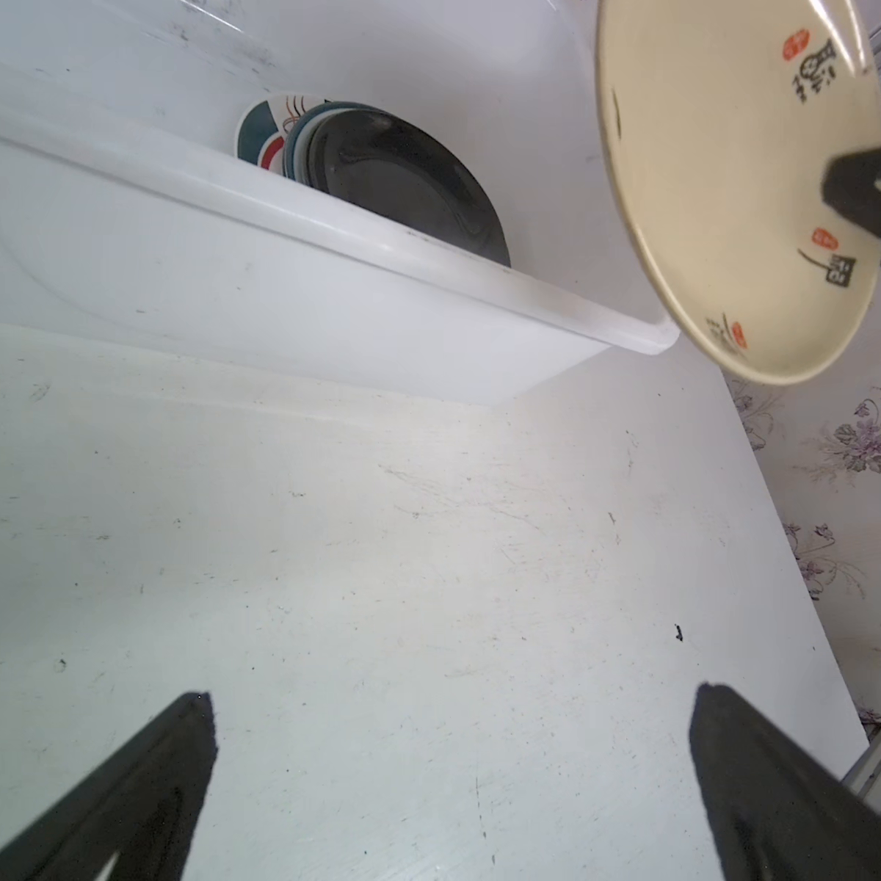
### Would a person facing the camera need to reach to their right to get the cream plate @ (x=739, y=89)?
no

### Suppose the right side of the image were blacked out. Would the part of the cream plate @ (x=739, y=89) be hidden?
yes

